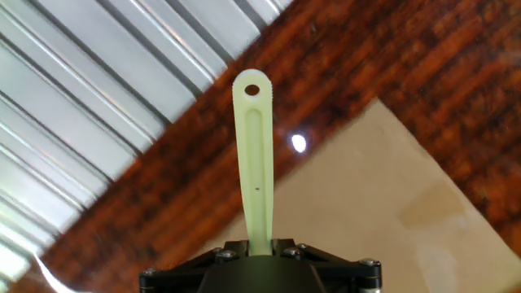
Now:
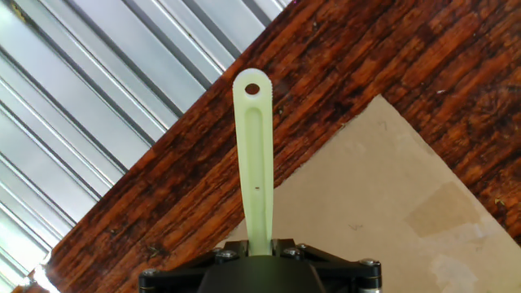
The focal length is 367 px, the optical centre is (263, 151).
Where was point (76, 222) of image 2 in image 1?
[60, 231]
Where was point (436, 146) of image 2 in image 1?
[430, 147]
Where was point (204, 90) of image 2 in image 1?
[194, 99]
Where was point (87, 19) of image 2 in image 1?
[52, 16]
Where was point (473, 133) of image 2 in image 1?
[466, 134]
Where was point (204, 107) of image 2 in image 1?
[194, 117]
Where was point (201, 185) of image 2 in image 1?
[192, 192]
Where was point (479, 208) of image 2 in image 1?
[465, 203]
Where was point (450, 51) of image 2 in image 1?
[452, 55]
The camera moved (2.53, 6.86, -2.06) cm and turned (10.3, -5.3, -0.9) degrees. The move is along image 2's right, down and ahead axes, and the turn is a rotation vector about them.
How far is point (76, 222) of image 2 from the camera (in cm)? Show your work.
Match in image 1: (60, 231)
Lens distortion: small
Without the rotation = (60, 231) rotated by (-10.3, 5.3, 0.9) degrees = (91, 295)
Shift in y = 295 - 222 = 73 px
Pixels from centre = 295 - 151 = 144 px
Depth = (focal length × move down - pixels from centre × move ahead) / shift = (367 × 6.86 - 144 × (-2.06)) / 73 = (2517.62 - (-296.64)) / 73 = 2814.26 / 73 = 38.6 cm
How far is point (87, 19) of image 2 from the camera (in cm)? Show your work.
Match in image 1: (52, 16)
Lens distortion: small
Without the rotation = (52, 16) rotated by (-10.3, 5.3, 0.9) degrees = (105, 89)
Shift in y = 89 - 19 = 70 px
Pixels from centre = 89 - 151 = -62 px
Depth = (focal length × move down - pixels from centre × move ahead) / shift = (367 × 6.86 - (-62) × (-2.06)) / 70 = (2517.62 - 127.72) / 70 = 2389.9 / 70 = 34.1 cm
